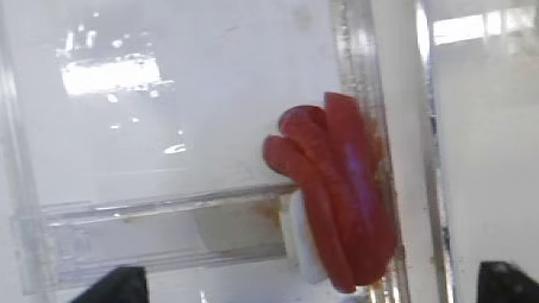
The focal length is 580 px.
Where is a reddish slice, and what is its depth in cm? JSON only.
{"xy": [282, 156], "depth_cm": 24.1}
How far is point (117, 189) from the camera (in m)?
0.285
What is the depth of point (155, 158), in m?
0.284
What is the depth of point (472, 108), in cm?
28.0
